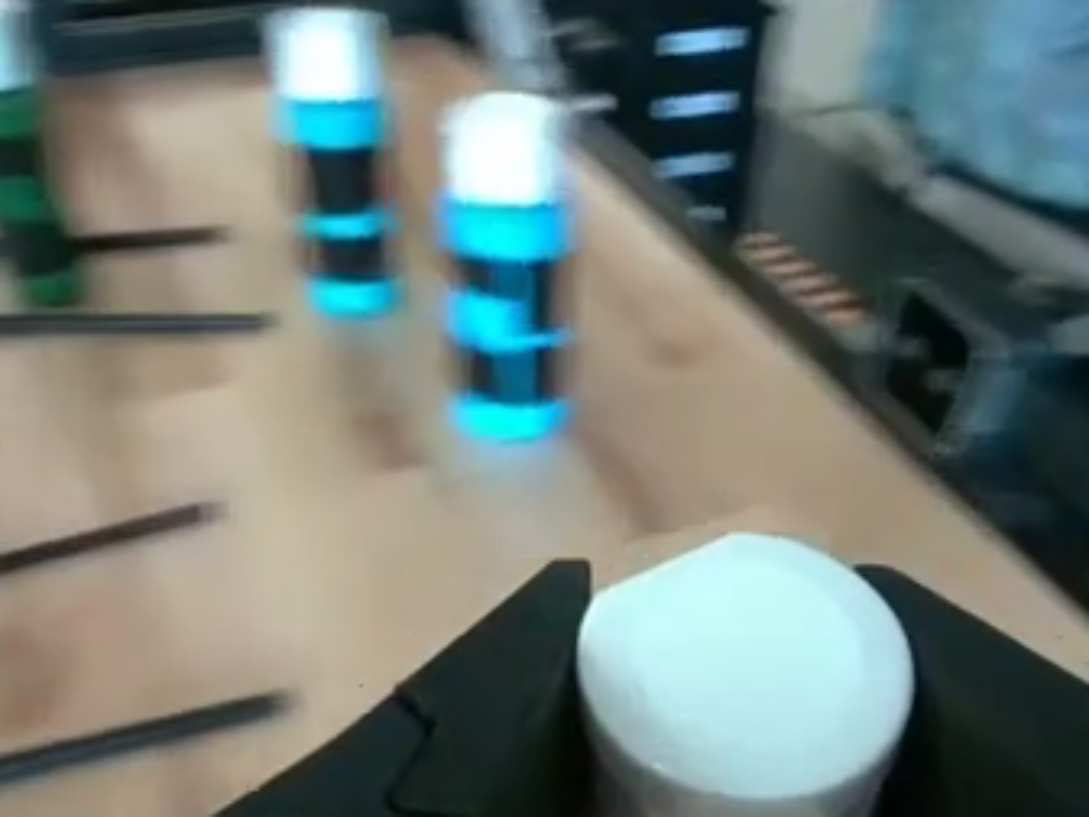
If this picture were rotated 180 degrees, would the small white-capped paint bottle located at (740, 646) end up to the right or left of the white cap located at (503, 128)?
Answer: left
With only leftward moves allowed in the camera's view, which of the white cap located at (503, 128) or the small white-capped paint bottle located at (740, 646) should be moved to close the gap between them?
Answer: the small white-capped paint bottle
With pixel rows counted downward from the top edge, which has the larger row number, the small white-capped paint bottle located at (740, 646) or the white cap located at (503, 128)?
Answer: the small white-capped paint bottle
If the small white-capped paint bottle located at (740, 646) were perfectly sharp in this shot, would any blur on the white cap located at (503, 128) come from it being in front of the focus or behind the focus?
Answer: behind the focus
